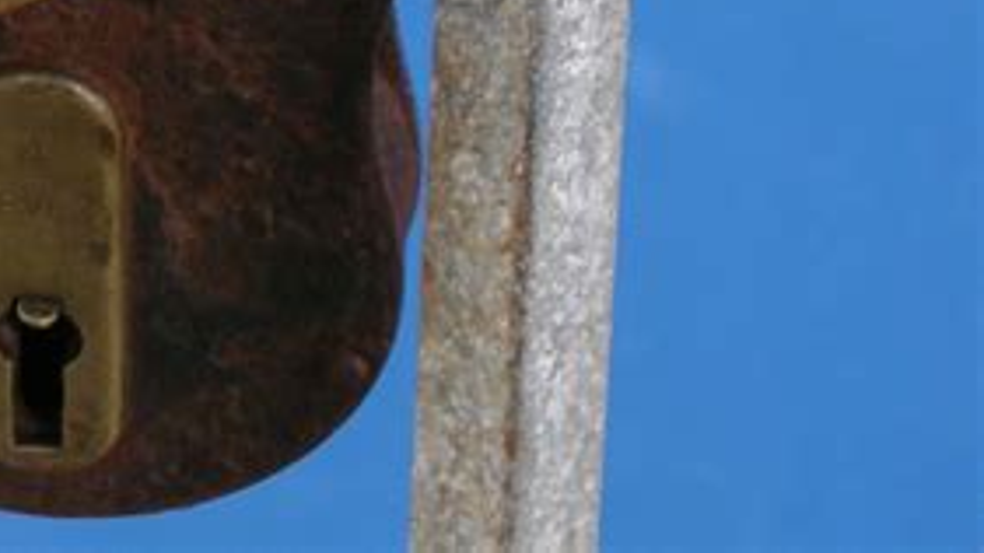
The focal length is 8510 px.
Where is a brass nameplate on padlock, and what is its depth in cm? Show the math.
Location: (36, 271)
Opposite edges: (33, 75), (43, 467)
Size in the image = sqrt((43 - 33)^2 + (467 - 75)^2) = 392 px
Physical size: about 4.1 cm
Depth = focal length * physical size / size in the image = 8510 * 4.1 / 392 = 89.0 cm
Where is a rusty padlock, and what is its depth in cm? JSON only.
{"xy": [78, 124], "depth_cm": 87.0}
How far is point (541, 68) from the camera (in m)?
0.833
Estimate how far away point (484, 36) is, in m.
0.836
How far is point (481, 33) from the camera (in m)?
0.836
